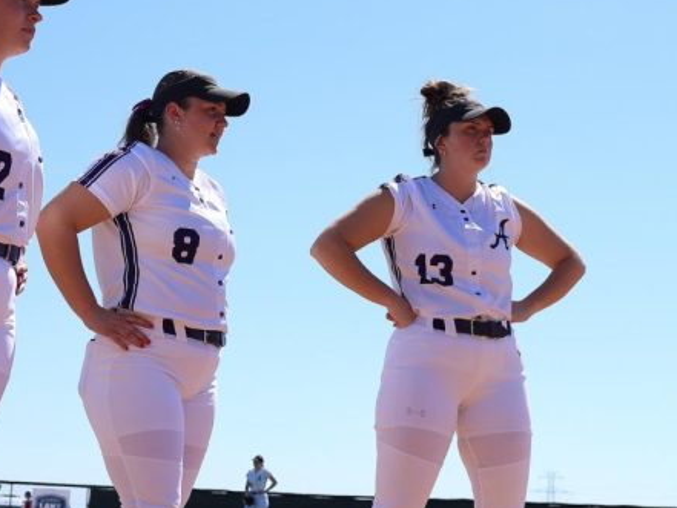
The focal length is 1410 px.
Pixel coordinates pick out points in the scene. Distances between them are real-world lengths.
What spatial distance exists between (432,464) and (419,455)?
0.25 ft

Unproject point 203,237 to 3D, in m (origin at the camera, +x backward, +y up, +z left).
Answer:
(-5.33, 0.06, 0.49)

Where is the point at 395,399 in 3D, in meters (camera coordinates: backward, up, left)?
(-5.45, -0.57, -0.22)

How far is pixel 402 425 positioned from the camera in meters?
5.42

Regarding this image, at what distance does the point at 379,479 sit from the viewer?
5.49m

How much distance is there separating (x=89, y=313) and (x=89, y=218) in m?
0.35

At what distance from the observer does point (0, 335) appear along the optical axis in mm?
4282

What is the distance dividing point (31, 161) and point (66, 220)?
92 centimetres

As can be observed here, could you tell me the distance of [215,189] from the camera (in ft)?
18.5

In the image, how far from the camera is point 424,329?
18.0 feet

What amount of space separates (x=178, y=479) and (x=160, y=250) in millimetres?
835

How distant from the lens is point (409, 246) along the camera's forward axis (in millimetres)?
5609

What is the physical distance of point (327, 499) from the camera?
3341cm

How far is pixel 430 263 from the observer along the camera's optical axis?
554 cm

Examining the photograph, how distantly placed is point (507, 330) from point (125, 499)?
5.30 feet

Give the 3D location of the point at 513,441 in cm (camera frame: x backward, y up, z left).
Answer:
(-557, -75, -70)

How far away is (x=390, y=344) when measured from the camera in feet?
18.3
